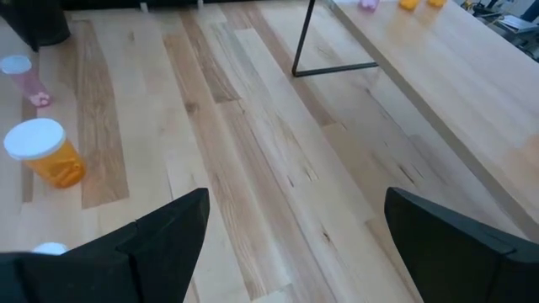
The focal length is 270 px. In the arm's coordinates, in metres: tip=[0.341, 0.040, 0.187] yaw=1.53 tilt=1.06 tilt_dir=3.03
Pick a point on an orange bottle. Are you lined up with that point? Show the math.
Orange bottle: pixel (38, 146)
Where the gripper would land, going straight down: (259, 301)
Offset right in the picture ≈ -0.213 m
Offset up in the picture ≈ 0.106 m
Picture right, in the arm's axes = (cos(yaw), sin(yaw)) = (cos(1.53), sin(1.53)) = (0.041, 0.999)
Picture up, in the arm's axes = (-sin(yaw), cos(yaw)) = (-0.999, 0.041)
Move = offset right × picture right + offset up × picture up = -0.213 × (0.041, 0.999) + 0.106 × (-0.999, 0.041) = (-0.115, -0.208) m
Target = tip + move = (0.341, 0.040) + (-0.115, -0.208) = (0.226, -0.168) m
Distance to move = √((-0.115)² + (-0.208)²) = 0.238 m
Lined up (within 0.02 m)? 0.238 ≥ 0.02, so no
